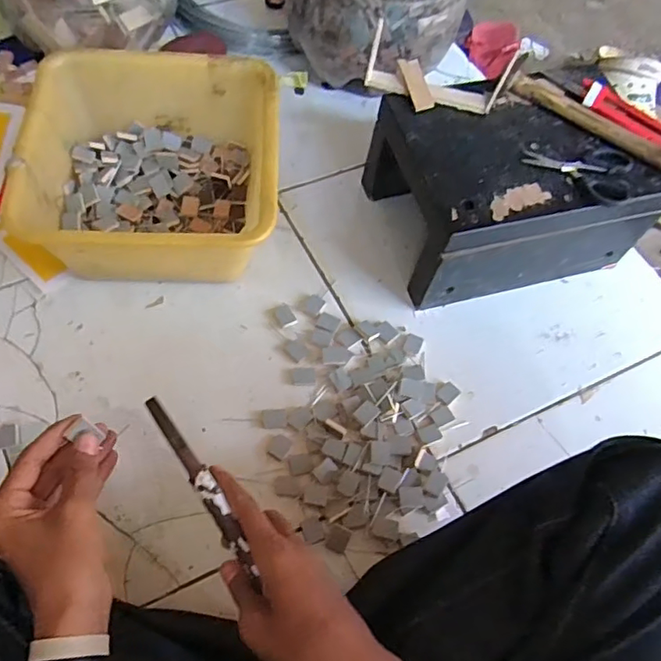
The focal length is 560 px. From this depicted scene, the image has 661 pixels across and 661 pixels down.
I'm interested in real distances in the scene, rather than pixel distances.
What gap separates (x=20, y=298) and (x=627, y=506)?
62.3cm

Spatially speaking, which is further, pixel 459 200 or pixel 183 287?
pixel 183 287

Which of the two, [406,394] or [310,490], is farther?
[406,394]

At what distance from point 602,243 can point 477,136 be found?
201 millimetres

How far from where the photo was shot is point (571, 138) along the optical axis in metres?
0.652

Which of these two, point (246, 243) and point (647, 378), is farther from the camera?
point (647, 378)

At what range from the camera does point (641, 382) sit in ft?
2.181

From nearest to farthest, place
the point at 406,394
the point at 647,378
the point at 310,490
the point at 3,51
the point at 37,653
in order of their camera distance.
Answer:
the point at 37,653 → the point at 310,490 → the point at 406,394 → the point at 647,378 → the point at 3,51

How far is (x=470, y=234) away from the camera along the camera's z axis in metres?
0.579

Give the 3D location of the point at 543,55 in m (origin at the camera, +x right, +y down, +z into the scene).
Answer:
(0.398, -0.510, 1.154)

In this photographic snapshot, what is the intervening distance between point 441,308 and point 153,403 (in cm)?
38.3

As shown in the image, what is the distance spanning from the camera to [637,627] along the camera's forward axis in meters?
0.338

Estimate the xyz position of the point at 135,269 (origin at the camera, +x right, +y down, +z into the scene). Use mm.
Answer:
(-206, -61, 583)

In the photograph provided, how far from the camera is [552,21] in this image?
1.247 metres

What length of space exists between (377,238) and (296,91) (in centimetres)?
27.4

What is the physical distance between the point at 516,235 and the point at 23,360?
21.25 inches

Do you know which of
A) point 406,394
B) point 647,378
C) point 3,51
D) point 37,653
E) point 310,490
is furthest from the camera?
point 3,51

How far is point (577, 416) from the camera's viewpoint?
639 millimetres

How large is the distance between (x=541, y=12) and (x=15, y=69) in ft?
3.333

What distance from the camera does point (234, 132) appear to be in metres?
0.720

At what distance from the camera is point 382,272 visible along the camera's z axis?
0.698 m

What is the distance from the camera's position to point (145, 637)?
1.359 feet

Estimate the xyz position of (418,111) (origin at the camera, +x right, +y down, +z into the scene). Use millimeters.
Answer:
(93, -232, 643)
